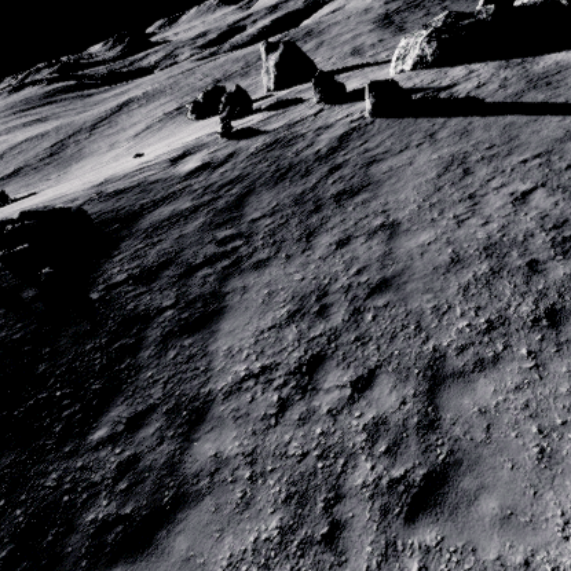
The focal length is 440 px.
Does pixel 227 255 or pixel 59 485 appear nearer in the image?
pixel 59 485

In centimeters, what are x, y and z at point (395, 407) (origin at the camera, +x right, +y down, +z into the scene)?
(171, 185, 694)

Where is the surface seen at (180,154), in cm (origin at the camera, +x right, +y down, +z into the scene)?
(-496, -629, 2069)

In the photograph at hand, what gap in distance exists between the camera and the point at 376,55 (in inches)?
1652

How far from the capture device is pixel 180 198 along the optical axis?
1552 centimetres

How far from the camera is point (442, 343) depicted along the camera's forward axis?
7.53 meters

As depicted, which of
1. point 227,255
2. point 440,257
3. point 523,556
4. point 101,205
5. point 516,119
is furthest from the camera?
point 101,205

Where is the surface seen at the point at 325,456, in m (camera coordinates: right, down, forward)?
(0.60, 2.48, 6.76)

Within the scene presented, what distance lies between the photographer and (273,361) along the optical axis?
27.8 feet

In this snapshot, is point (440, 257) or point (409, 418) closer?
point (409, 418)

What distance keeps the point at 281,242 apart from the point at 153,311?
140 inches

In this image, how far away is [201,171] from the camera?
56.3ft

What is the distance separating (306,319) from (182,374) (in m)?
2.64

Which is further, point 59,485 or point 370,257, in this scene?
point 370,257

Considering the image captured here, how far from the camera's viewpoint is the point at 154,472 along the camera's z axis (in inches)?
294

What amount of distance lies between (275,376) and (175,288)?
419cm

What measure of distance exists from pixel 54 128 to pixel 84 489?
81460 millimetres

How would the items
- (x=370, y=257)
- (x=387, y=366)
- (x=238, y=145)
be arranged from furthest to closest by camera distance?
(x=238, y=145)
(x=370, y=257)
(x=387, y=366)

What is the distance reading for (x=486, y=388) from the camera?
21.9ft

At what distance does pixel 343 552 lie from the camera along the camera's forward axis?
575 centimetres

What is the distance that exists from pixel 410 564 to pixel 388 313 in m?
4.09

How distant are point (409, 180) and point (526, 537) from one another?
8.78m

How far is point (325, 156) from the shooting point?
14737 mm
